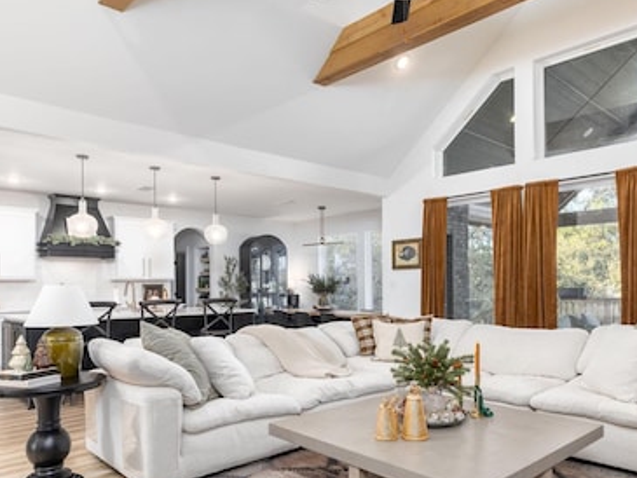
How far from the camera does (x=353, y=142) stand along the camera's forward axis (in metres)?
6.21

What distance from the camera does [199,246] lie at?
9340 mm

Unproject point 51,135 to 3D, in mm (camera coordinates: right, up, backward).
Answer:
(-2200, 839, -4231)

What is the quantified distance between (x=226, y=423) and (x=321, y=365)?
4.05 ft

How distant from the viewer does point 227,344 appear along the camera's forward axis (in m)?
3.87

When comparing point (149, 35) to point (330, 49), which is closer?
point (149, 35)

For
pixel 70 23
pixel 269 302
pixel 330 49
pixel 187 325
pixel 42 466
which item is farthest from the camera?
pixel 269 302

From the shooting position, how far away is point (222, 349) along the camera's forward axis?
3418 mm

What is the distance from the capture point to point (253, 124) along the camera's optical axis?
533cm

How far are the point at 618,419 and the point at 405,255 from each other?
409 centimetres

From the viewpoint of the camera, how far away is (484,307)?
20.7 feet

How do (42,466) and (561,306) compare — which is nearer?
(42,466)

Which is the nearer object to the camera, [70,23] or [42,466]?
[42,466]

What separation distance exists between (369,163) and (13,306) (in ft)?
17.2

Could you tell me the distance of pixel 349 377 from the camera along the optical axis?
12.9 feet

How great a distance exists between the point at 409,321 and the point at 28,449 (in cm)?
331

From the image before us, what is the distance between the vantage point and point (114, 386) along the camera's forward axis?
3.02 metres

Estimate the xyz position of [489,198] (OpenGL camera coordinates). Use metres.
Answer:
(2.08, 0.48, -6.16)

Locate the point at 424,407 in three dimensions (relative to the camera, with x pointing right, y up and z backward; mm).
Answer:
(558, -888, -2554)

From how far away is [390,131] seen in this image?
637 cm

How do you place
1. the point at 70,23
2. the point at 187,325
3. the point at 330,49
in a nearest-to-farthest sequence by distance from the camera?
the point at 70,23 → the point at 330,49 → the point at 187,325

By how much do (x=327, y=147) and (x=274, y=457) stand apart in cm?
387

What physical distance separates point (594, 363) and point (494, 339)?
38.2 inches
